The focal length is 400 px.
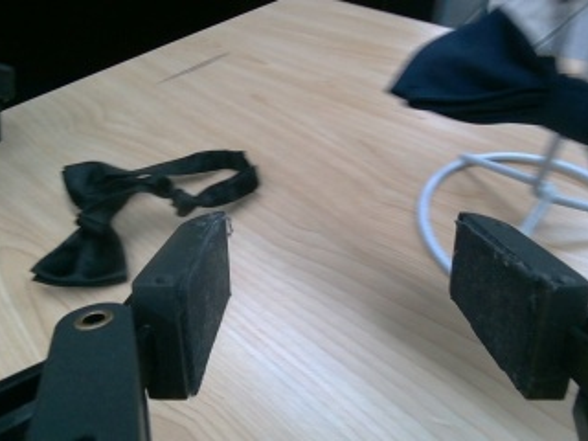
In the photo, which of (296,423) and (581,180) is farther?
(581,180)

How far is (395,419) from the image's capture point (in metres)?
0.165

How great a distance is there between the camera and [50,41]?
2.459ft

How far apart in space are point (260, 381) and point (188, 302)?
12.5 centimetres

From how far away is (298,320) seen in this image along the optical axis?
0.659 feet

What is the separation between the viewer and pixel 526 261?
7.3cm

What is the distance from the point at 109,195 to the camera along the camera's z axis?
0.234 m

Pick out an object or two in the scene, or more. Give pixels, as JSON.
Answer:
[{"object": "wire rack", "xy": [544, 190]}]

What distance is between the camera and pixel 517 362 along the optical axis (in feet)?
0.242

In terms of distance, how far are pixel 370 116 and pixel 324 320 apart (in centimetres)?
19.0

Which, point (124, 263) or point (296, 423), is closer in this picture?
point (296, 423)

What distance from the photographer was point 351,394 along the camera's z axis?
174mm

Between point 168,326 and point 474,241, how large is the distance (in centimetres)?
6.6

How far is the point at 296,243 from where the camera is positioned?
9.29 inches

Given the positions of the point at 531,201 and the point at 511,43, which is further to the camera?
the point at 531,201

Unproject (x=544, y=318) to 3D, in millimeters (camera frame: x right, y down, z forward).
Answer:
(44, 17, 68)

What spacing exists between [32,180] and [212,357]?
8.03 inches

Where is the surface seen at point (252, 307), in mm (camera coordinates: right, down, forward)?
(-21, 45, 208)
